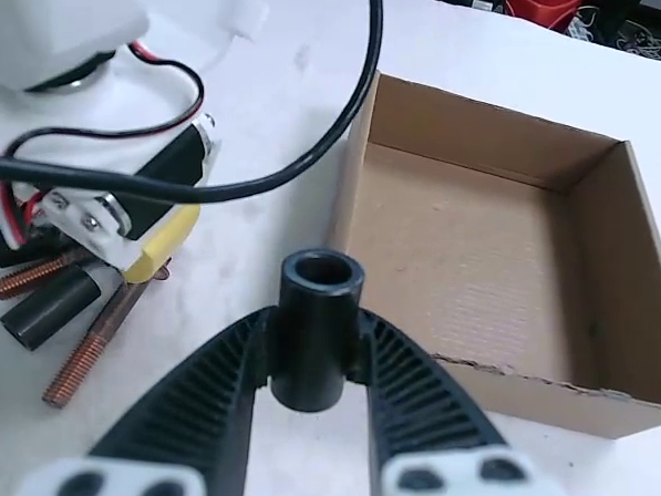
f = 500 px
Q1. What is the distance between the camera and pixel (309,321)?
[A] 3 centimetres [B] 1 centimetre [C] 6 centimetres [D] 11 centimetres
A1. D

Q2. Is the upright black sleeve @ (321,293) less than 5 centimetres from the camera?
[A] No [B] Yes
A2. A

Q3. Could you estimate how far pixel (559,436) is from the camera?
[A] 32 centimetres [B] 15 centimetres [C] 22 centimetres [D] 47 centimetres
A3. C

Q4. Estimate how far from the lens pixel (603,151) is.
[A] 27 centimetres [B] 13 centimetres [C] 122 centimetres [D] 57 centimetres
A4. A

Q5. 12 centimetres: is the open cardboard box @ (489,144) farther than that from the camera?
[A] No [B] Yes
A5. B

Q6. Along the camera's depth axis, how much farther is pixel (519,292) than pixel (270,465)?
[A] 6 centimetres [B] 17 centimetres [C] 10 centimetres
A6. A

